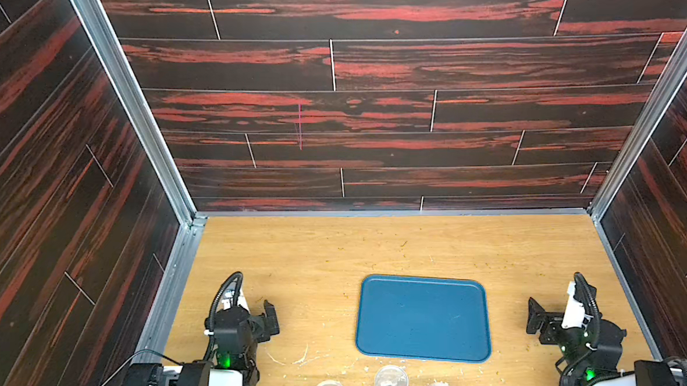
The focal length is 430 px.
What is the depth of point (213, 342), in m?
0.728
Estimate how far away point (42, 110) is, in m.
0.718
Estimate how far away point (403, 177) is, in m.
1.146
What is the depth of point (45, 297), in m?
0.727
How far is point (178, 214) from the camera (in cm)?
122.4
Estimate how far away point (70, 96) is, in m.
0.790
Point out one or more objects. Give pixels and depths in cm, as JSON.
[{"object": "clear empty plastic jar", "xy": [391, 381], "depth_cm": 86.6}]
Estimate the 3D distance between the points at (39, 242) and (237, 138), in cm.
48.5
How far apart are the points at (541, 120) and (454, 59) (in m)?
0.274
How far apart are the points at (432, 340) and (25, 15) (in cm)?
94.7
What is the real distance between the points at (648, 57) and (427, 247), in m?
0.643
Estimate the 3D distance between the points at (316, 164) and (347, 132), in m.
0.136
